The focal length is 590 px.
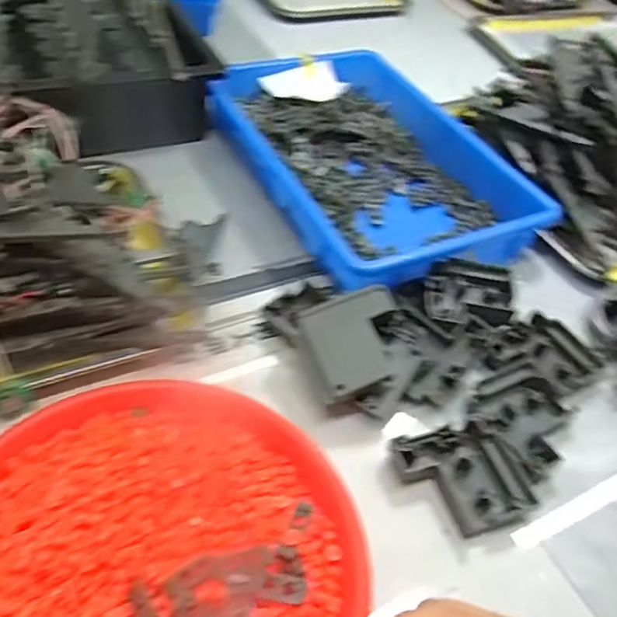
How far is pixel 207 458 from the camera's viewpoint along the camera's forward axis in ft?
1.284

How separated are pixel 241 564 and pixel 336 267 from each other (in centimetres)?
26.9

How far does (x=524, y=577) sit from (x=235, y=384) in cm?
24.6

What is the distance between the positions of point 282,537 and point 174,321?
8.03 inches

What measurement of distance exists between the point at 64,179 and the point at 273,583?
356 millimetres

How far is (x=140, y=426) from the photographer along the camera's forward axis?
40.4 centimetres

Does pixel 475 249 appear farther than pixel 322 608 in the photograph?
Yes

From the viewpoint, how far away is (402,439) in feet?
1.428

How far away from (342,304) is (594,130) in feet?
1.218

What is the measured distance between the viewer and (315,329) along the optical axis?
461 mm

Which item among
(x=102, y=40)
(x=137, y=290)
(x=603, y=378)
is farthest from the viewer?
(x=102, y=40)

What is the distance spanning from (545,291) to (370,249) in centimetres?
19.5

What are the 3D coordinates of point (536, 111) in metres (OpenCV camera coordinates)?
(0.251, -0.217, 0.653)

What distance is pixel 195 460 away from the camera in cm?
39.0

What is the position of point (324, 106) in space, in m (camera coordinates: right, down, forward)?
(0.019, -0.243, 0.713)

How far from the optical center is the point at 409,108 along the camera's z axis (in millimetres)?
736

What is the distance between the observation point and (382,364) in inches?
17.88

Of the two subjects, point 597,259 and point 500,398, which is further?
point 597,259

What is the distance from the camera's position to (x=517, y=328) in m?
0.533

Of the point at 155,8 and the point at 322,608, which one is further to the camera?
the point at 155,8

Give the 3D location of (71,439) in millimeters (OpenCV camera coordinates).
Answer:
(-158, 87, 396)

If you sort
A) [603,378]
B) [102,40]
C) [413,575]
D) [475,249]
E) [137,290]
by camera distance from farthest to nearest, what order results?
1. [102,40]
2. [475,249]
3. [603,378]
4. [137,290]
5. [413,575]

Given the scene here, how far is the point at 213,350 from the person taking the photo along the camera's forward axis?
488 millimetres
